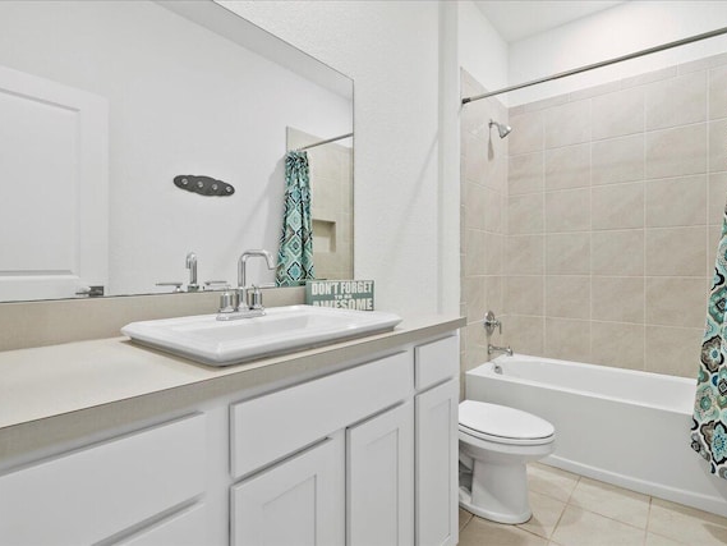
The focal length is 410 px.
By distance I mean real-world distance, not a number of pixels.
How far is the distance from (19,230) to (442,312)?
1.82 metres

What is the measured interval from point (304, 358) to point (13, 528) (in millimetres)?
472

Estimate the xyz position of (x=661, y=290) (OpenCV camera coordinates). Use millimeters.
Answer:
(1757, 105, 2383)

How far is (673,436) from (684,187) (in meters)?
1.39

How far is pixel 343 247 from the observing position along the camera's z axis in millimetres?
1713

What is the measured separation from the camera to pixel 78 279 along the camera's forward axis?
103 centimetres

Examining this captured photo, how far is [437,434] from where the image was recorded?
1336 mm

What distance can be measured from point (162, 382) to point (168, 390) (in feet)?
0.11

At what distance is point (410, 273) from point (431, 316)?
1.87ft

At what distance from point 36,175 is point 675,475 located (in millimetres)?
2612

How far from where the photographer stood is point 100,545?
23.2 inches

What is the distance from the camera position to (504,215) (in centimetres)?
293

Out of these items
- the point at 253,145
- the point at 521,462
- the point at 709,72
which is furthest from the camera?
the point at 709,72

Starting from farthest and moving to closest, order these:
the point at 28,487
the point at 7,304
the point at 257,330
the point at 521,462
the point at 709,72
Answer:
the point at 709,72 → the point at 521,462 → the point at 257,330 → the point at 7,304 → the point at 28,487

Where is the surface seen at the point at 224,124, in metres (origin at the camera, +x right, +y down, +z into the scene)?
(-0.44, -0.47, 1.33)

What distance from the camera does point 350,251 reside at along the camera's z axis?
5.70 feet

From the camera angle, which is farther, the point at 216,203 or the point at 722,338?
the point at 722,338

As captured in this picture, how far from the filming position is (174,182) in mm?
1213

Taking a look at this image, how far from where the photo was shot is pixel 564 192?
2.73 metres

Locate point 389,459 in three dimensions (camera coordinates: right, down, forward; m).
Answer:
(0.07, 0.50, 1.12)

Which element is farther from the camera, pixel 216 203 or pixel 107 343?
pixel 216 203

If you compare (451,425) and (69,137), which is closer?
(69,137)

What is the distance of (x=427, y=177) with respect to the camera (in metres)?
2.22
